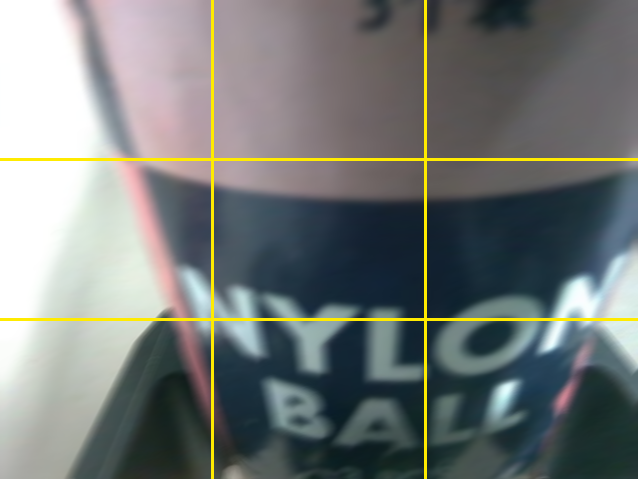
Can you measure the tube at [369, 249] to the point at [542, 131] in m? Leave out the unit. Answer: 0.018
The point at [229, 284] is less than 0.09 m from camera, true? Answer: yes
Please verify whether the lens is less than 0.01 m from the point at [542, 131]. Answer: no
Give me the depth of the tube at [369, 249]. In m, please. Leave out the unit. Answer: 0.039
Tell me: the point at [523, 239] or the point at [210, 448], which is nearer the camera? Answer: point at [523, 239]
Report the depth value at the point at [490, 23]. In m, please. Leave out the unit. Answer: 0.029
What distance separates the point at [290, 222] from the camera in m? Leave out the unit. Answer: 0.039
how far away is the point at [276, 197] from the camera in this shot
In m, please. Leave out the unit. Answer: 0.038
